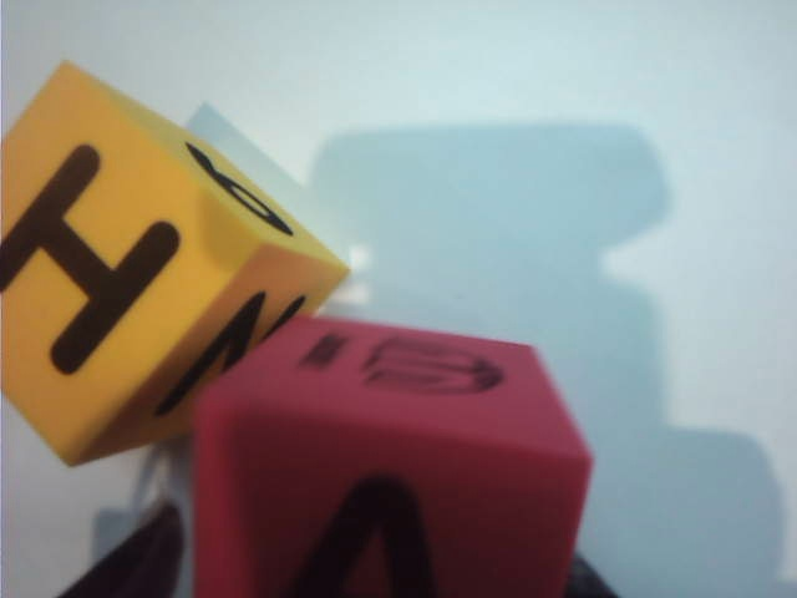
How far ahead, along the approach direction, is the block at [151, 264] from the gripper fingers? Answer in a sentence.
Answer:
For the fingertips to be even with the block at [151, 264], the arm must advance 0.018 meters.
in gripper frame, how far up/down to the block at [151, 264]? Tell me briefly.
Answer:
The gripper should go 0.038 meters up.
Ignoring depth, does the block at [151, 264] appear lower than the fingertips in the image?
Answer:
Nope.
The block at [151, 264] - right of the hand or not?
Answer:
nope
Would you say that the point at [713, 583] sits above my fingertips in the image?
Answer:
Nope.
